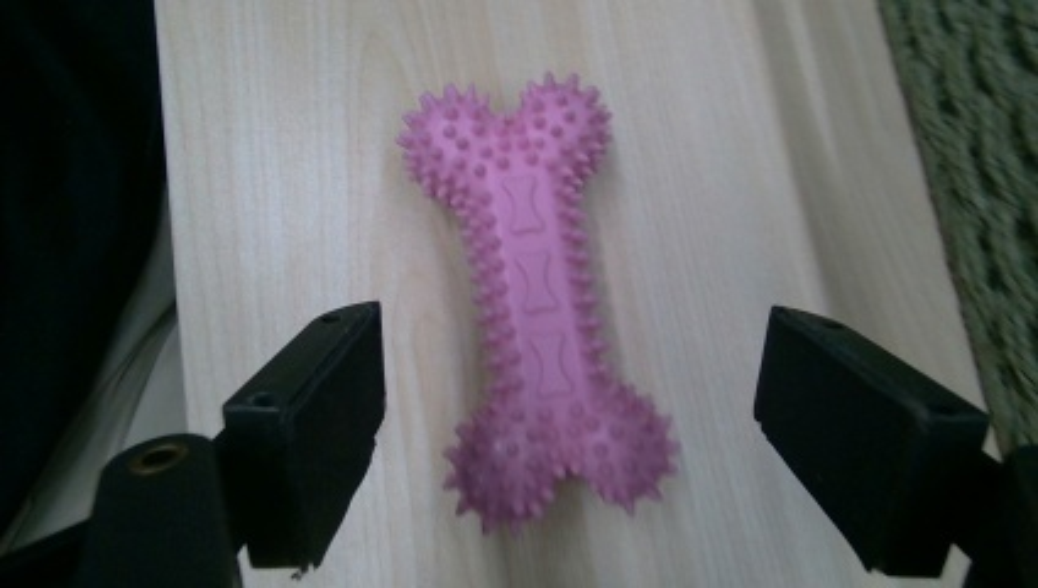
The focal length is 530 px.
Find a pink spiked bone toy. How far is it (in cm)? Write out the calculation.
Position in the image: (564, 422)
Endpoints: (514, 115), (562, 474)
Size in the image = sqrt((562 - 514)^2 + (474 - 115)^2) = 362 px
Real size ≈ 9.2 cm
Distance from the camera = focal length * real size / size in the image = 530 * 9.2 / 362 = 13.5 cm
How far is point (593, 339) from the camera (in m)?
0.13
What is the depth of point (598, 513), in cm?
15.1
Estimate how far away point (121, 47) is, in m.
0.24
